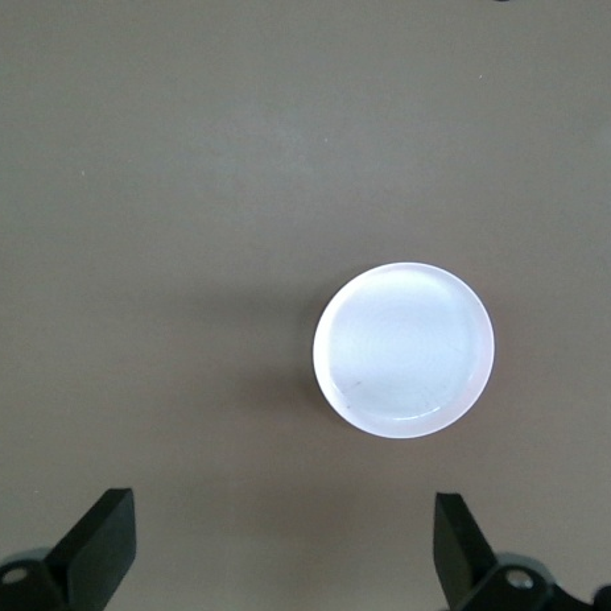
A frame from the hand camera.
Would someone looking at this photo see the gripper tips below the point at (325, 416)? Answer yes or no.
yes

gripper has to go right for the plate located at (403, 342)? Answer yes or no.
yes

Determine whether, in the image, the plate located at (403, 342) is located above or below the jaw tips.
above

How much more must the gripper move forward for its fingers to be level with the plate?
373 mm

